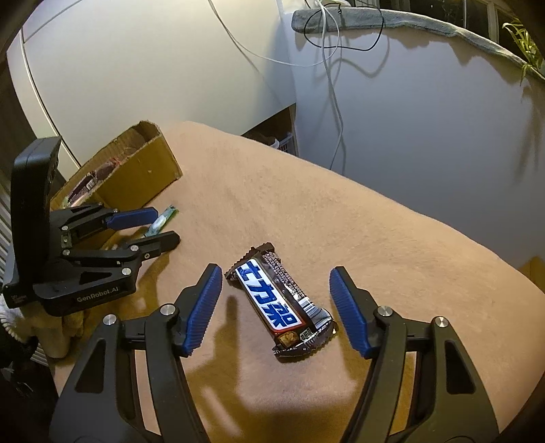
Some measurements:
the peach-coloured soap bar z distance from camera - Not found
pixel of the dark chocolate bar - (283,302)
